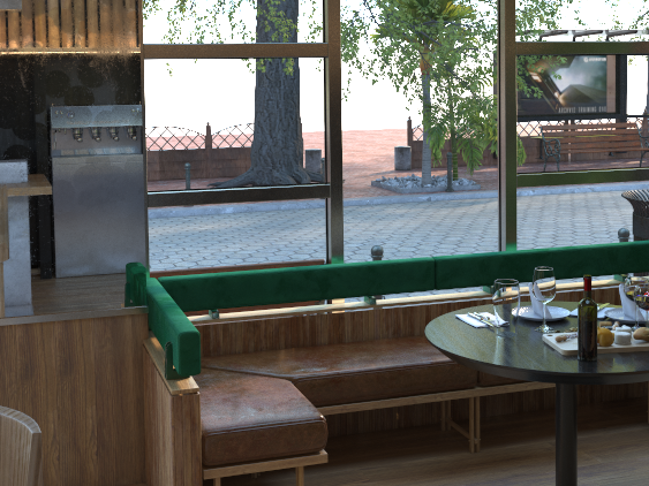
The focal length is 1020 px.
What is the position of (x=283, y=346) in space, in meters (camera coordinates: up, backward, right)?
(-0.49, -4.98, -0.20)

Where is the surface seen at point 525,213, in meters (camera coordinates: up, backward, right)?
(0.16, -5.49, 1.08)

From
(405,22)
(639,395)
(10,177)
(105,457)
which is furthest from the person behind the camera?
(639,395)

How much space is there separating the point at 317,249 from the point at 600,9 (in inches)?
79.7

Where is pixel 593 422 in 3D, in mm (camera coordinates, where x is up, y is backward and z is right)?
(-897, -5267, 1356)

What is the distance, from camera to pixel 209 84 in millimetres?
4871

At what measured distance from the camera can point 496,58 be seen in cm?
531

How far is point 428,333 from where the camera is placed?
160 inches

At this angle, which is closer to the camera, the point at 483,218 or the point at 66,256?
the point at 66,256

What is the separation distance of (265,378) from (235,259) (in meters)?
0.78

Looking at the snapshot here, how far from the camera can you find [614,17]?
216 inches

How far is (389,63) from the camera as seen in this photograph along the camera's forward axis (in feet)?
16.8

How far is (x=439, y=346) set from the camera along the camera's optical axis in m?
3.87

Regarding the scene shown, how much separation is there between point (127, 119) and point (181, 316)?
3.03 ft

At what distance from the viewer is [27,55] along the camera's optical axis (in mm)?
4188

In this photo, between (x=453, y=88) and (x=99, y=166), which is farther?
(x=453, y=88)

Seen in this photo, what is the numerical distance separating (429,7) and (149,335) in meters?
2.15

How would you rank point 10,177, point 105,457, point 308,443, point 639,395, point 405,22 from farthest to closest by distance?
1. point 639,395
2. point 405,22
3. point 105,457
4. point 10,177
5. point 308,443

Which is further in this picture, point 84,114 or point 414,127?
point 414,127

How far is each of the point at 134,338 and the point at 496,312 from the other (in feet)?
5.18

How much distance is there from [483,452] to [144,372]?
5.33 ft

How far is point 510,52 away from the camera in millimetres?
5262

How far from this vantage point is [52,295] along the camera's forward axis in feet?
14.3
